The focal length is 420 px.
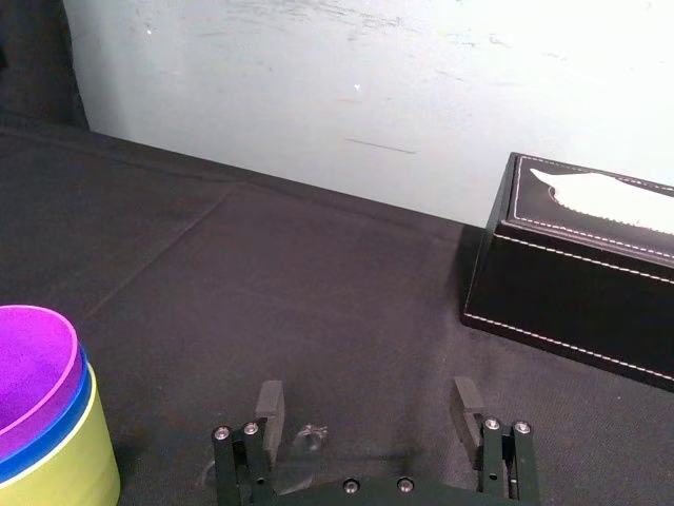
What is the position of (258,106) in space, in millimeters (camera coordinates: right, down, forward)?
(-151, -279, 756)

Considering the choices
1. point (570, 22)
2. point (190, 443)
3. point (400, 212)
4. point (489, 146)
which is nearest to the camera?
point (190, 443)

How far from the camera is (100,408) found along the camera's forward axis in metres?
0.173

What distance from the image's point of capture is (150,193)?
44.4 centimetres

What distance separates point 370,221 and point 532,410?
233 millimetres

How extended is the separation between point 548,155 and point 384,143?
0.256 m

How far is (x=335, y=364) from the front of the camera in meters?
0.287

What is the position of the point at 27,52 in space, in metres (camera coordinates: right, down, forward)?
(-0.511, -0.339, 0.672)

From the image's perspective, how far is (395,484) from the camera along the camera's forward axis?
0.387ft

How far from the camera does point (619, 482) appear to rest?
236 mm

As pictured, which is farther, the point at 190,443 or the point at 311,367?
the point at 311,367

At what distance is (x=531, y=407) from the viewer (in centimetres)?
27.1

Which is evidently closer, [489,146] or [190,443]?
[190,443]

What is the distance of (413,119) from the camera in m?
0.668

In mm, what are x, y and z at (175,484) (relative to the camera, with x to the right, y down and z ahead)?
(-87, 119, 217)

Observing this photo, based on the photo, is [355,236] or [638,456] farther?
[355,236]

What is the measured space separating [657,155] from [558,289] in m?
0.450

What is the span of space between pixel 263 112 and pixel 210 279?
1.654ft

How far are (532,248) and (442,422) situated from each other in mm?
125

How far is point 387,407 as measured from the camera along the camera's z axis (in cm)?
26.3

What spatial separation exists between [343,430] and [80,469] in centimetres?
13.7

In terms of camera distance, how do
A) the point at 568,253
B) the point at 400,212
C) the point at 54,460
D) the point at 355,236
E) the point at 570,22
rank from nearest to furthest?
1. the point at 54,460
2. the point at 568,253
3. the point at 355,236
4. the point at 400,212
5. the point at 570,22

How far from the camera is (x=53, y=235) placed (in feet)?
1.224
